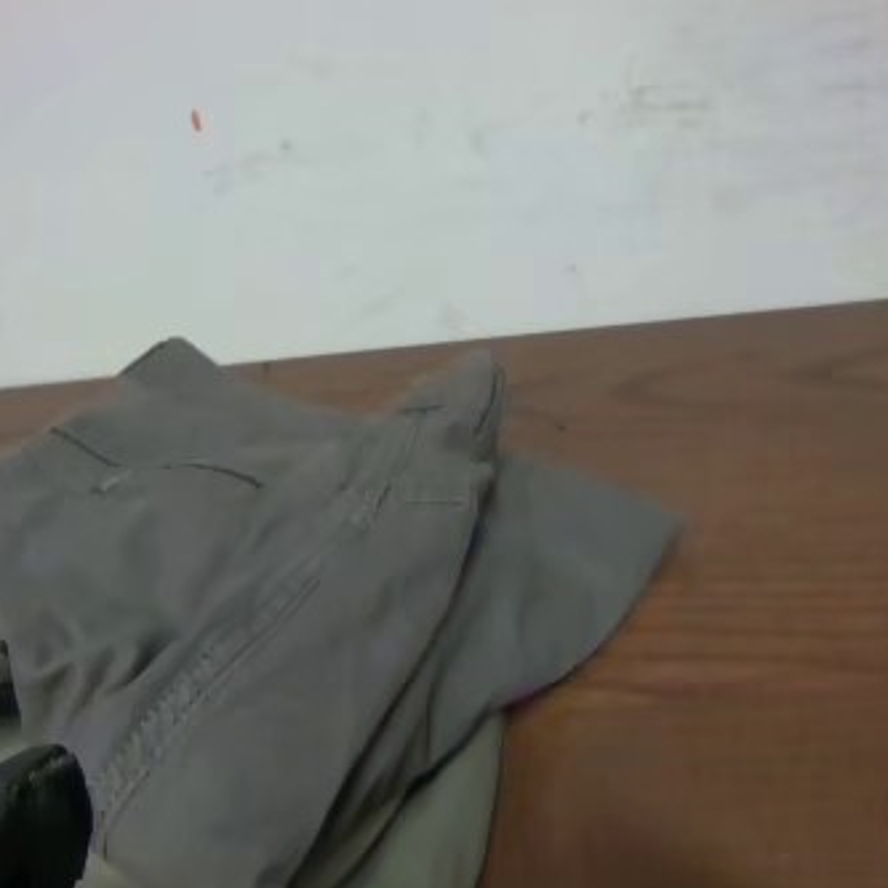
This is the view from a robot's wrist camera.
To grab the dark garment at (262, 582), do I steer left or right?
left
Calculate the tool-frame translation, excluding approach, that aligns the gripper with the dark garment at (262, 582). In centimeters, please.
left 7.2 centimeters / down 7.4 centimeters
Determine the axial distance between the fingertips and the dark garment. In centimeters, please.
15.5 centimeters
